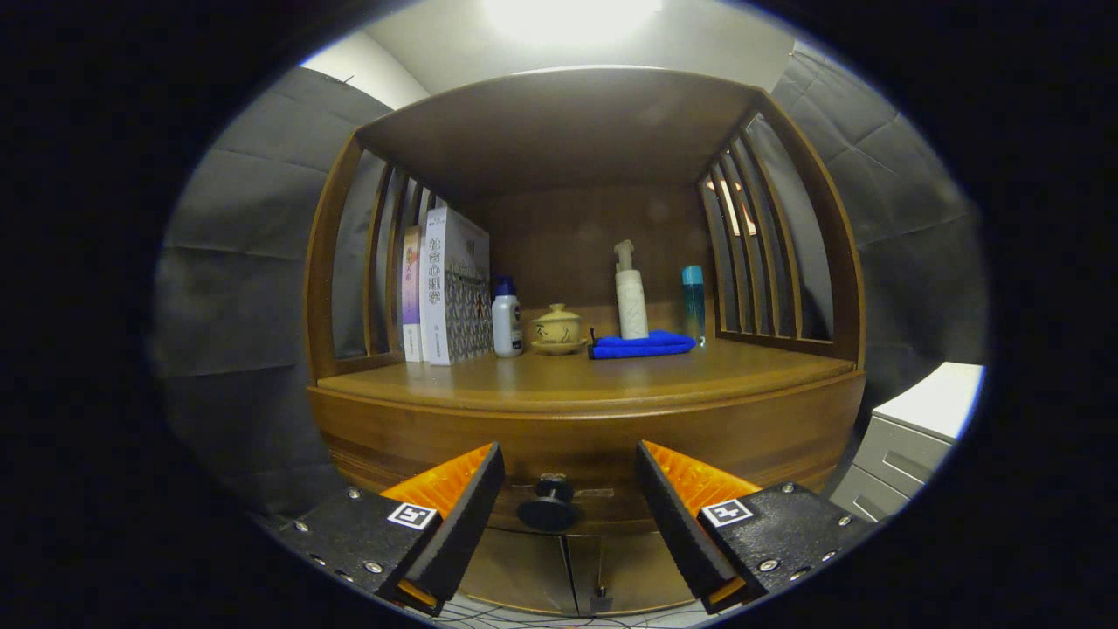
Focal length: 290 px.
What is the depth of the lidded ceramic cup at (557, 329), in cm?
45.8
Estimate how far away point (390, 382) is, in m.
0.254
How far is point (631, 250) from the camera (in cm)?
47.8
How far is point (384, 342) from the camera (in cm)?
36.1
